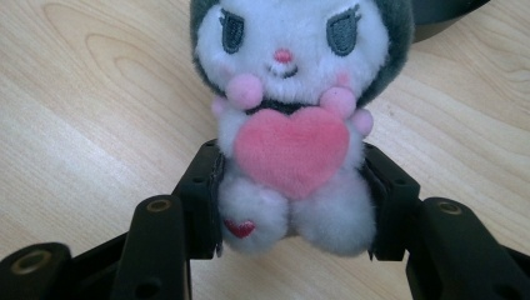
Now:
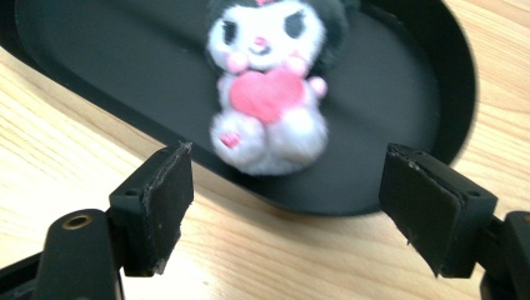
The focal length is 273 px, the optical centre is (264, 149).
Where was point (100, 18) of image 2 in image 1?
out of view
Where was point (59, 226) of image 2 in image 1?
on the gripper
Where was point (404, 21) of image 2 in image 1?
out of view
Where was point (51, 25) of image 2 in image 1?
out of view
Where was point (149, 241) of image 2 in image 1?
on the gripper
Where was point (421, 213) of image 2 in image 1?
on the gripper
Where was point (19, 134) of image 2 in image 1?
out of view
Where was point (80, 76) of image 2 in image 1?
out of view
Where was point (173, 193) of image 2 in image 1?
on the gripper
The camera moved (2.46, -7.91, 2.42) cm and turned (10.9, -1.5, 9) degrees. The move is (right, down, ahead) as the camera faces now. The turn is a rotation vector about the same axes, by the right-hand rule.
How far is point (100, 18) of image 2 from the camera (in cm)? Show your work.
In image 1: out of view, so can't triangulate
Depth by eye: about 17.9 cm
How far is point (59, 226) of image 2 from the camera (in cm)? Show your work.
In image 1: it moves with the camera, so can't triangulate
Depth by eye: about 6.1 cm
